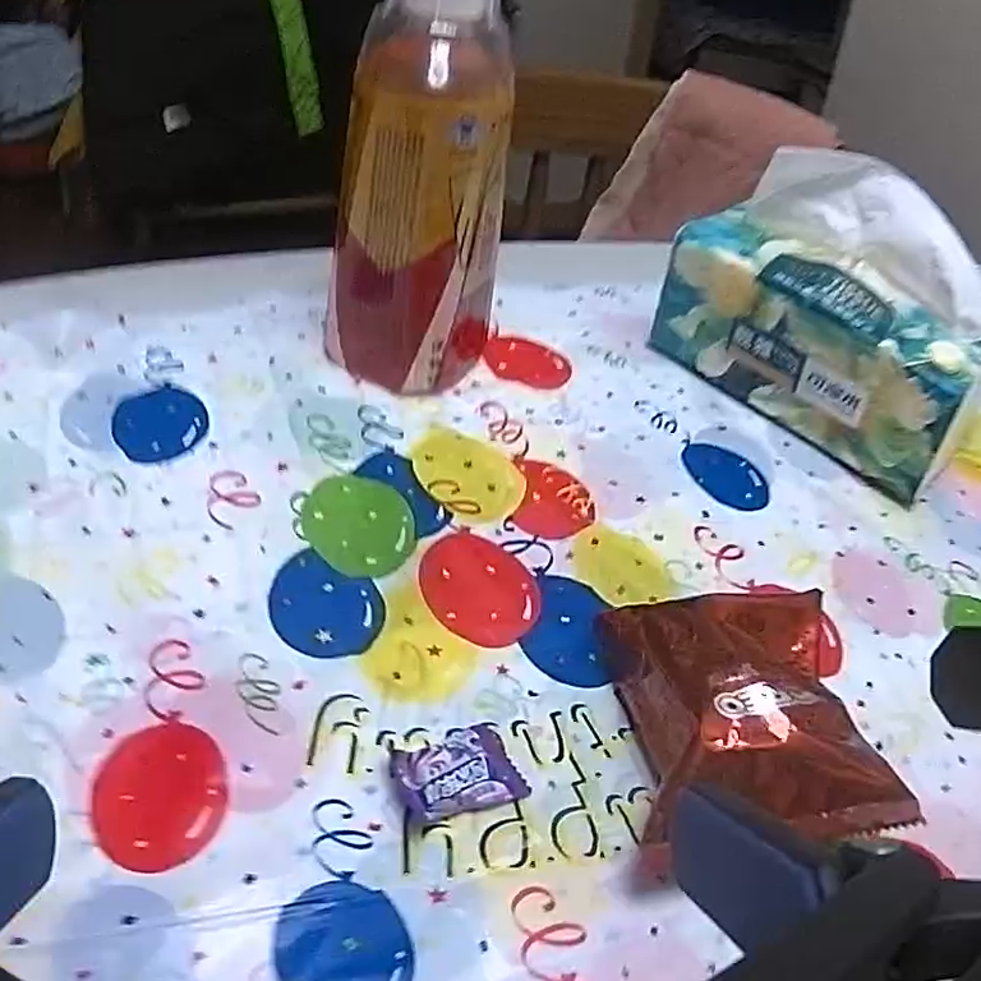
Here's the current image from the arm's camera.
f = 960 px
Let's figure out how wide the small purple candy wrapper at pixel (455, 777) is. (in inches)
Probably around 0.9 in.
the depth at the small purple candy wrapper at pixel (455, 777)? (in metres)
Estimated at 0.270 m.
